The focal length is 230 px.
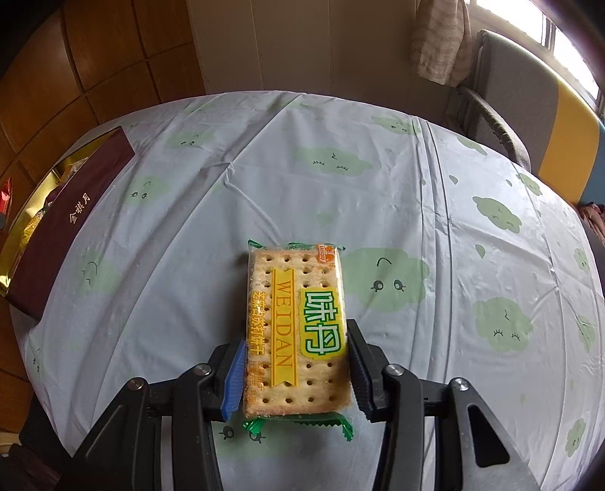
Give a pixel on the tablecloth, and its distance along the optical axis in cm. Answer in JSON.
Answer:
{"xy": [265, 189], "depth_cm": 17.8}

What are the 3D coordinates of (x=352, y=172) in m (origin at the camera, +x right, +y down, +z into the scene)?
(0.048, -0.080, 0.188)

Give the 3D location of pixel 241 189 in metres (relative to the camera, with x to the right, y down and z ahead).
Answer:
(-0.046, -0.061, 0.180)

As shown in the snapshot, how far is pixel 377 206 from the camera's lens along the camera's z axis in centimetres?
16.7

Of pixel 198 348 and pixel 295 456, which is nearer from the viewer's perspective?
pixel 295 456

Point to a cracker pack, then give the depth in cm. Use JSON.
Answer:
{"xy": [297, 329], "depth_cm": 10.2}

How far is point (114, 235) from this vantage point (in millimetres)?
166

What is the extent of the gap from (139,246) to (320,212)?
5.77 inches

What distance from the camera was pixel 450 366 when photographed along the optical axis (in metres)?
0.105

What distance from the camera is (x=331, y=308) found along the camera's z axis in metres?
0.108

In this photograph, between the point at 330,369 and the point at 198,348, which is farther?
the point at 198,348

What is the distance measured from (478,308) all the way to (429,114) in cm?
119.0

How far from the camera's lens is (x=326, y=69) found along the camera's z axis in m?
0.854

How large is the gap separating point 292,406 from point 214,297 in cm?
7.8

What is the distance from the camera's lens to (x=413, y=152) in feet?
0.687

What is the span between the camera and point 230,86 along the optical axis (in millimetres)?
1070

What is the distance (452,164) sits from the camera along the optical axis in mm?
202

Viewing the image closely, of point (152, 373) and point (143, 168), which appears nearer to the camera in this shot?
point (152, 373)

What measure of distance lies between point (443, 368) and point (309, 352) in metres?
0.082
